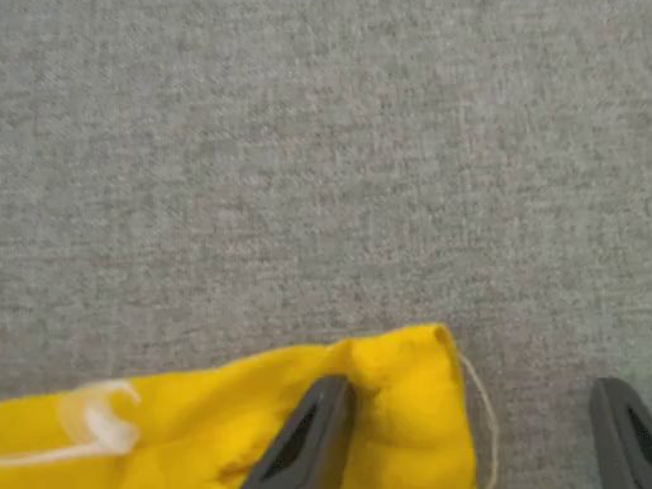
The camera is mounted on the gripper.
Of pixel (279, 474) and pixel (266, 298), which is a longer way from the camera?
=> pixel (266, 298)
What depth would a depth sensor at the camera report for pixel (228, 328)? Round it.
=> 11 centimetres
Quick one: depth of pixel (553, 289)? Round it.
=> 10 centimetres
